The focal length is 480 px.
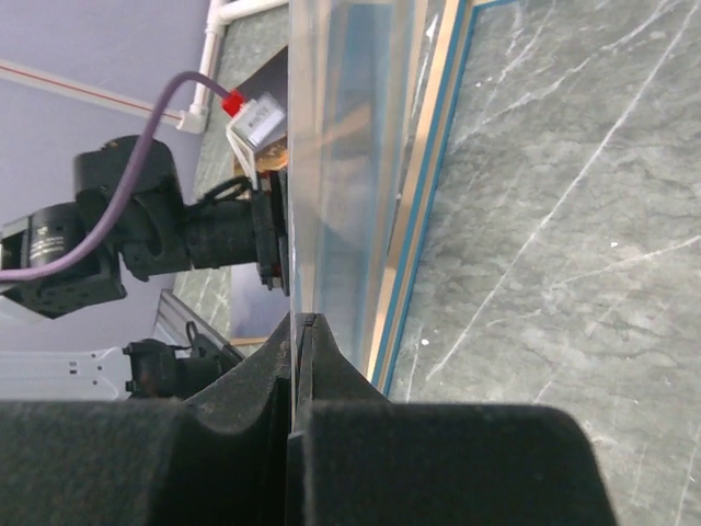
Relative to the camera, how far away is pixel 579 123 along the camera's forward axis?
0.345 meters

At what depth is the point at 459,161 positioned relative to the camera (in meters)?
0.420

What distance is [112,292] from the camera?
1.198 ft

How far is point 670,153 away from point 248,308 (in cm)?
51.0

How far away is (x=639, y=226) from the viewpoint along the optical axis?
310 millimetres

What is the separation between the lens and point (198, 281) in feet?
2.616

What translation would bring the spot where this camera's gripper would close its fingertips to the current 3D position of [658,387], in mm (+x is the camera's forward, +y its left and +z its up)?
(145, -199, -57)

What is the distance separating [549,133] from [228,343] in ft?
1.704

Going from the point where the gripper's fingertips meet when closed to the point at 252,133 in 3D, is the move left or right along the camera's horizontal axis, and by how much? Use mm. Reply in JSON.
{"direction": "left", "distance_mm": 64}

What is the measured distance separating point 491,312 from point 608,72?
0.619 feet

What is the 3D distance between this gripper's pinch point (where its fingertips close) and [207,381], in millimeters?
546

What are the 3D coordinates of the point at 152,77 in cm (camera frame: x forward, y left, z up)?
(79.8, 34.2, 32.1)

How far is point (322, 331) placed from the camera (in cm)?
12.1

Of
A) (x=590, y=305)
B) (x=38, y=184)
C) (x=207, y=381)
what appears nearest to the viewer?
(x=590, y=305)

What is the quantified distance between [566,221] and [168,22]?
75.3cm

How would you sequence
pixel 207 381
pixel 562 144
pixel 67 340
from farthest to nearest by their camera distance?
pixel 67 340, pixel 207 381, pixel 562 144

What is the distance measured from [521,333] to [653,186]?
130 millimetres

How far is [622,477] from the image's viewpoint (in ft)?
0.990

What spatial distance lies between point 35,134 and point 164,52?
0.255 m

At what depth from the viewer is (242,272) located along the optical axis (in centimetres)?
68.2

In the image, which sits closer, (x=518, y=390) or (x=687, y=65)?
(x=687, y=65)

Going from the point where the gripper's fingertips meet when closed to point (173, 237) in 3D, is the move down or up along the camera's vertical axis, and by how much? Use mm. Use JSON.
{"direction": "up", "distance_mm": 38}

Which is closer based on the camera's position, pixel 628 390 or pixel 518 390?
pixel 628 390

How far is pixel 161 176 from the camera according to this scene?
0.319 m

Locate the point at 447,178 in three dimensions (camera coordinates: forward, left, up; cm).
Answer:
(42.7, -8.5, 7.5)

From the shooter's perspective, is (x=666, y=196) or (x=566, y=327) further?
(x=566, y=327)

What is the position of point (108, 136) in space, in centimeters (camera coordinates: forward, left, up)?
(76.9, 40.5, 21.2)
